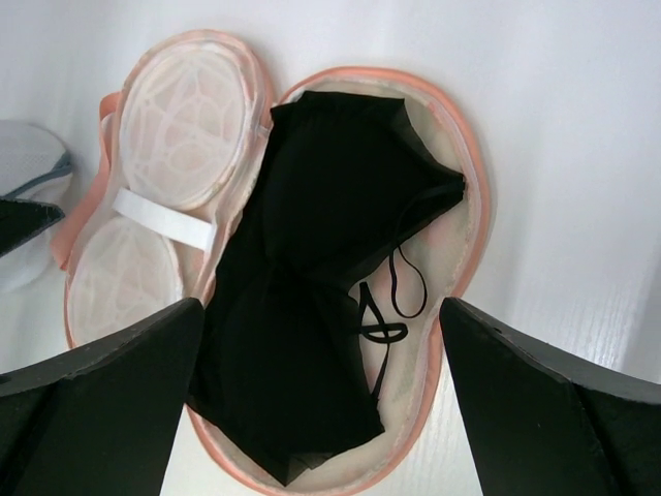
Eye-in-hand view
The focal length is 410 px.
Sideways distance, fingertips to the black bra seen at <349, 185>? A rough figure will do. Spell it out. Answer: right by seventeen millimetres
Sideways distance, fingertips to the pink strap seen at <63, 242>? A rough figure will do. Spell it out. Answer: left by two hundred seventy millimetres
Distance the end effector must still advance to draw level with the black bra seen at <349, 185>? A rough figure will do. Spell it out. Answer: one hundred thirty-three millimetres
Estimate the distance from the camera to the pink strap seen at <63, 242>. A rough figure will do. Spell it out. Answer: four hundred twelve millimetres
